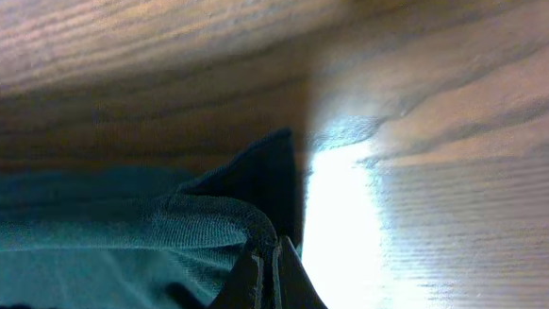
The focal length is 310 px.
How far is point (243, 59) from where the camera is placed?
145mm

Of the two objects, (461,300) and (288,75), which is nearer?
(288,75)

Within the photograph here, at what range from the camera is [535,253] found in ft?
0.504

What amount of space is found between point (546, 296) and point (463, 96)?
0.396 feet

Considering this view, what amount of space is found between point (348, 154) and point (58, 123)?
0.596 ft

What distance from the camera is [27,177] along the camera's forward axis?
217 mm

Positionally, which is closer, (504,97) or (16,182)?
(504,97)

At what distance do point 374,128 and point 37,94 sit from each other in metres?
0.201

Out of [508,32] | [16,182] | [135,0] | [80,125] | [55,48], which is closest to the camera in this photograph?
[508,32]

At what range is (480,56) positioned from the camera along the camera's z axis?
122 mm

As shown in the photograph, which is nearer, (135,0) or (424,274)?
(135,0)

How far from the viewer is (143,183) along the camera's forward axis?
0.186m

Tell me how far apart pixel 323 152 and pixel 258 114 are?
0.038 m

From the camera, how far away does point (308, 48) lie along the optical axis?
13.6 centimetres

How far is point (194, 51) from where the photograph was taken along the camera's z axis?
0.490 feet

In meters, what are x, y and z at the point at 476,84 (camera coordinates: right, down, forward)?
(0.084, -0.029, 0.127)

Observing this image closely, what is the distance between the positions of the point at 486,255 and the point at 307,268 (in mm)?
98

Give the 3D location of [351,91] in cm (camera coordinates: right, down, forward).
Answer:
(3.5, -2.9, 14.0)

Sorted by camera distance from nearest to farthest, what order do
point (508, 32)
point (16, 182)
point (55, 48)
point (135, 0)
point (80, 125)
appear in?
point (508, 32) → point (135, 0) → point (55, 48) → point (80, 125) → point (16, 182)

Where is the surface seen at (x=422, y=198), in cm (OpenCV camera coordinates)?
(7.4, 2.2, 15.5)

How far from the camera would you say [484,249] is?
0.523 feet

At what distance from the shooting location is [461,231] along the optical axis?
15.8 centimetres

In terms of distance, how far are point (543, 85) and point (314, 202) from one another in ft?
0.368
